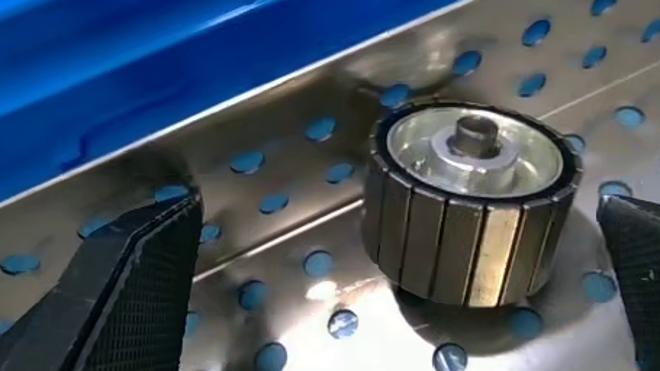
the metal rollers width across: 3 cm
